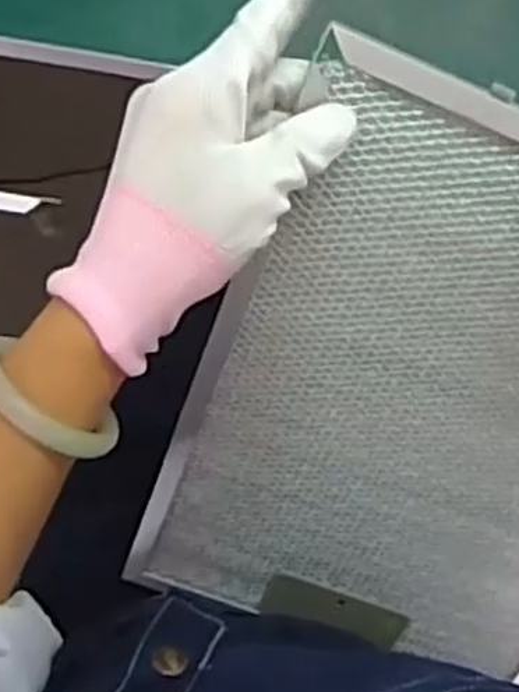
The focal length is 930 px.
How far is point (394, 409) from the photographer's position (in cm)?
45.9

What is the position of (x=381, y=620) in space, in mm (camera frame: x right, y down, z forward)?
(74, 166, 551)

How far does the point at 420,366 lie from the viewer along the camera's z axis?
44.3 cm

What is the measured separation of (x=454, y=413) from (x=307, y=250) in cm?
11.6

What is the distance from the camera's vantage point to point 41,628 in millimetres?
406

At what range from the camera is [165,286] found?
1.124 feet

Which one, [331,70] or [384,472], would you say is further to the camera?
[384,472]

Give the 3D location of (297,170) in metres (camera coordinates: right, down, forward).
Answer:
(0.015, -0.065, 0.352)

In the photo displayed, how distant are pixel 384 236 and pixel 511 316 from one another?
0.07 m

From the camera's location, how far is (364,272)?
41.9cm

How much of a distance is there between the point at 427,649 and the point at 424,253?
0.877ft

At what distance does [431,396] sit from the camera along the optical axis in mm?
452

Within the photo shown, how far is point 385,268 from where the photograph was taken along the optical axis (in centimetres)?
41.7

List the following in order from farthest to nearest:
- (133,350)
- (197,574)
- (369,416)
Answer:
(197,574), (369,416), (133,350)

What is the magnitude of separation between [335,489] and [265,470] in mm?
39

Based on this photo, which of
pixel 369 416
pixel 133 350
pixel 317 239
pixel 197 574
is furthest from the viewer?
pixel 197 574

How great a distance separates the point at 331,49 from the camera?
0.36 meters

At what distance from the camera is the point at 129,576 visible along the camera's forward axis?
1.813 feet

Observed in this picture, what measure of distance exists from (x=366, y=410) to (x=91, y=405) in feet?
0.52

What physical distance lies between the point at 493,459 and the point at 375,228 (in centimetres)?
14.7

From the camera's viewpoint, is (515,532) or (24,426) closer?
(24,426)

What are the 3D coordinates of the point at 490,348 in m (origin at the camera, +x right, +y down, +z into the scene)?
(0.109, 0.001, 0.434)
